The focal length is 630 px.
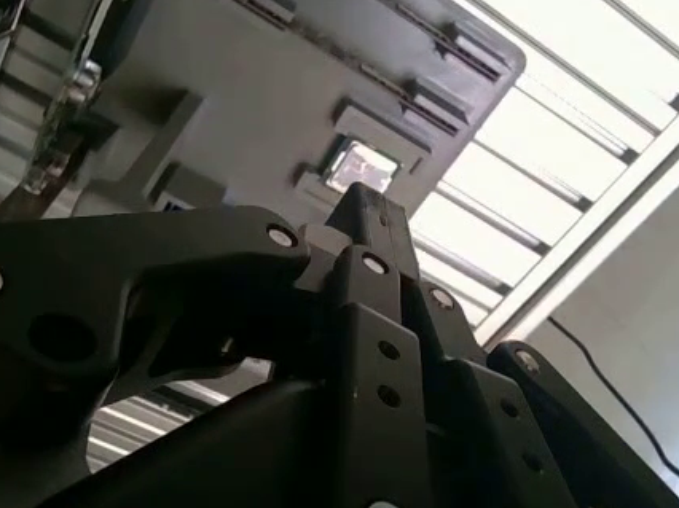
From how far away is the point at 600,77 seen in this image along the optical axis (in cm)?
35.0

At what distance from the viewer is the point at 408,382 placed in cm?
8.7

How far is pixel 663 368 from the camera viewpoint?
3.561 feet

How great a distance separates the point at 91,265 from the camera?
0.272 ft

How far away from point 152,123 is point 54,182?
71mm

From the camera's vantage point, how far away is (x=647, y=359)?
109.1cm

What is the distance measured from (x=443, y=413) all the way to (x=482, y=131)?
298 millimetres

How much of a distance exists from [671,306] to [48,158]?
990 millimetres

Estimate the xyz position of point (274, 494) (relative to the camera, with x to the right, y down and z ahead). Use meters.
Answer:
(-0.007, 0.027, 0.070)

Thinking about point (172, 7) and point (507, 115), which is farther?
point (507, 115)

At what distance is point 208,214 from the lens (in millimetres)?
107

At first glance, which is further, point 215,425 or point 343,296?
point 343,296

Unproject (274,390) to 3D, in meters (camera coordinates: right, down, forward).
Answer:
(-0.009, 0.018, 0.085)

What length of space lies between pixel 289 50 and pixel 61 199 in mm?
180

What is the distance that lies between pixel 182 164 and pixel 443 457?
318 millimetres

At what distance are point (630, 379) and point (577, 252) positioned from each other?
2.785 ft

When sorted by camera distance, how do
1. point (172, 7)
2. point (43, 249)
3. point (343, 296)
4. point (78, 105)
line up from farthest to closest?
point (172, 7) → point (78, 105) → point (343, 296) → point (43, 249)

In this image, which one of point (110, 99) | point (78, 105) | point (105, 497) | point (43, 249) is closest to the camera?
point (105, 497)

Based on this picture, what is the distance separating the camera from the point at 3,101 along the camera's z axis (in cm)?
36.5

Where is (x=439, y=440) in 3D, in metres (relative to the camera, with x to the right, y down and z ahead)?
(0.014, 0.027, 0.090)

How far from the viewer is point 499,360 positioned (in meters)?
0.115

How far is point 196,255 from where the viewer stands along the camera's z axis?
0.095m
